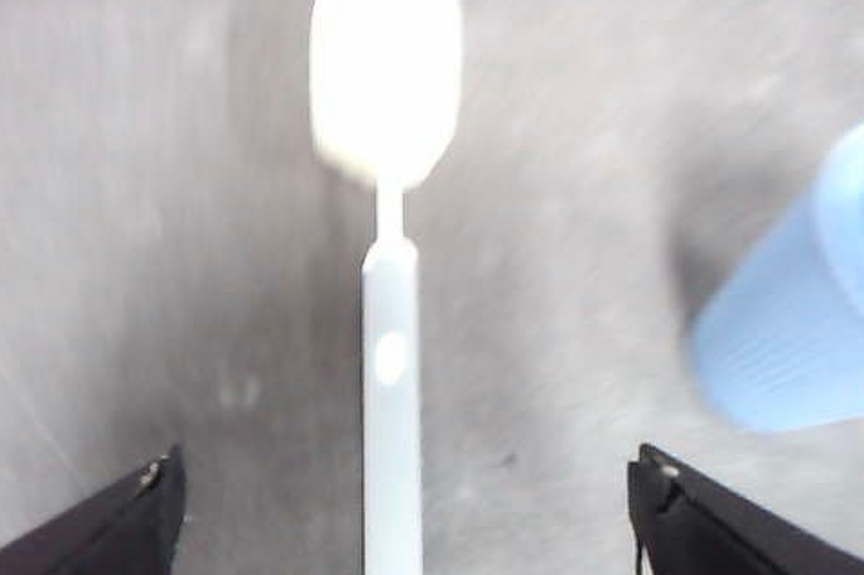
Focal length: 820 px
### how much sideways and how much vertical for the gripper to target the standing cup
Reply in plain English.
About 5 inches right and 0 inches up.

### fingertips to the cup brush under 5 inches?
no

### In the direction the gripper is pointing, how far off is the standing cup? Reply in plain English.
Approx. 4 inches.

